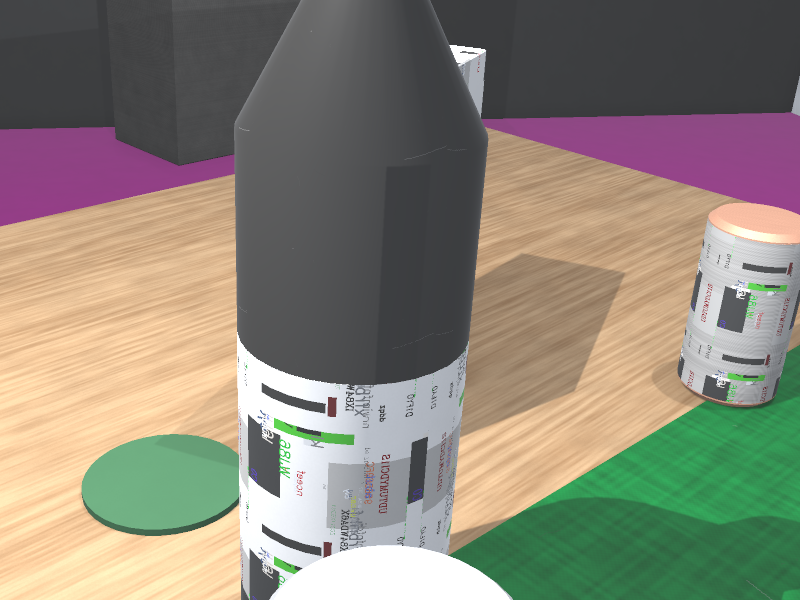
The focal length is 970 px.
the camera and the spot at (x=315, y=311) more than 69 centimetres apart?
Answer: No.
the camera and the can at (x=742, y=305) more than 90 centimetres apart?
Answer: No.
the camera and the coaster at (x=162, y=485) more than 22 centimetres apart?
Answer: Yes.
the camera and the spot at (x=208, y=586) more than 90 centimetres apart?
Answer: No.
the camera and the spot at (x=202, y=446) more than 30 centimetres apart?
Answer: Yes.
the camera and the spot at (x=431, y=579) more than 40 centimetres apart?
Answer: No.
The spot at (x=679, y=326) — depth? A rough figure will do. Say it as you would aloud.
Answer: Seventy-five centimetres.
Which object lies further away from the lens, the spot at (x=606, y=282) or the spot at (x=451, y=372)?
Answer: The spot at (x=606, y=282).
